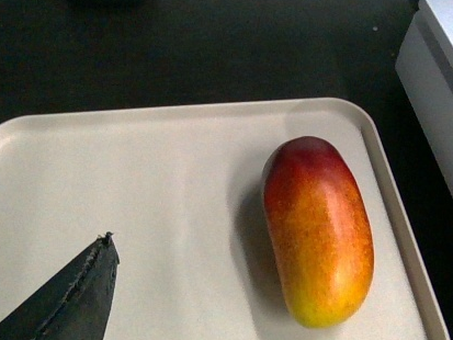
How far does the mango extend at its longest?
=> Looks like 110 millimeters.
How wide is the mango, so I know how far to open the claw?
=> 57 millimeters wide.
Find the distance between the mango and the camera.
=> 236 millimeters or so.
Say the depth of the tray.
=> Estimated at 322 millimeters.
